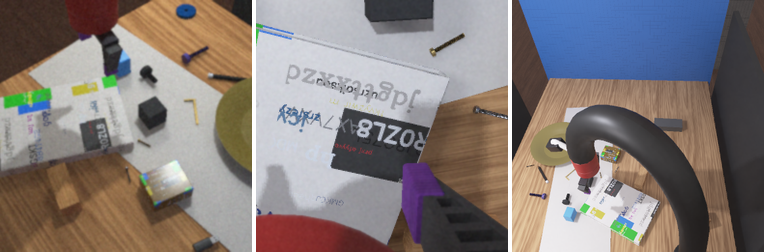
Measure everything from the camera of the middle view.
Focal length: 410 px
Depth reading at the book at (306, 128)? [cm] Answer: Roughly 25.4cm.
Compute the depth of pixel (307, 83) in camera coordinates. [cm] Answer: Roughly 24.3cm.
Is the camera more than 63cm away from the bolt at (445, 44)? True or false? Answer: False.
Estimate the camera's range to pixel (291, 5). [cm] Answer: Roughly 24.2cm.
